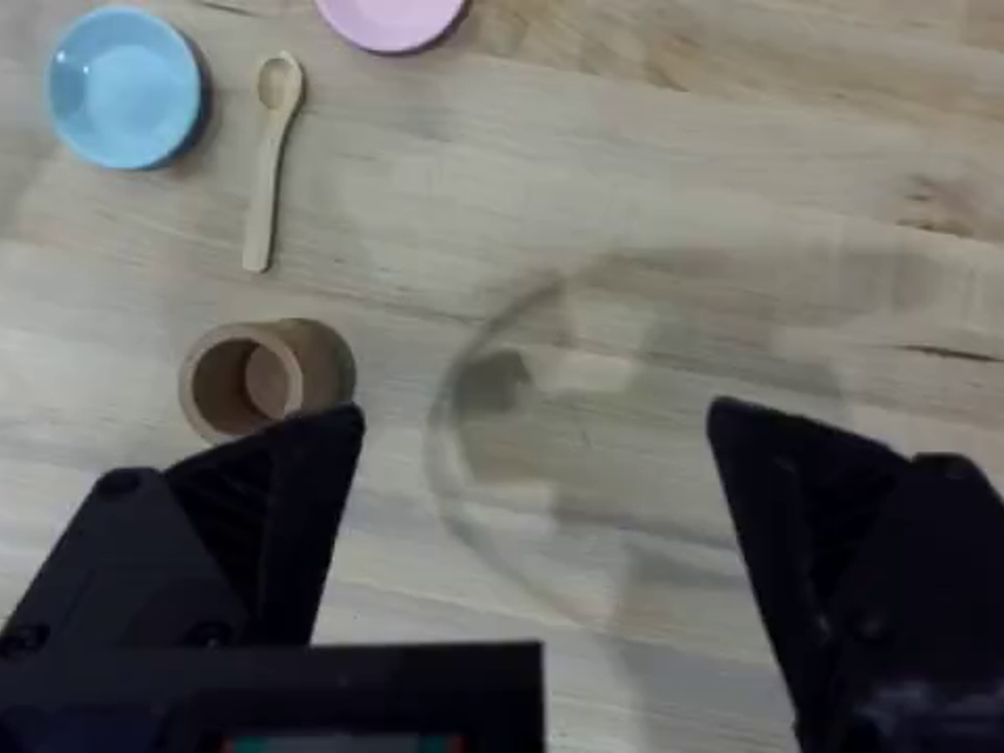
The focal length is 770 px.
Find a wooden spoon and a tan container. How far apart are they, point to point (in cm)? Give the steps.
Wooden spoon: at (268, 155), depth ≈ 38.7 cm
Tan container: at (264, 377), depth ≈ 37.9 cm
Difference in the image plane ≈ 11.2 cm
Depth difference = 38.7 − 37.9 = 0.8 cm
Distance = √(difference in the image plane² + depth difference²) = √(11.2² + 0.8²) = 11.2 cm
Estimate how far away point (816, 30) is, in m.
0.375
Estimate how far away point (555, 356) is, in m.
0.392
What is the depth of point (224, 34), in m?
0.385
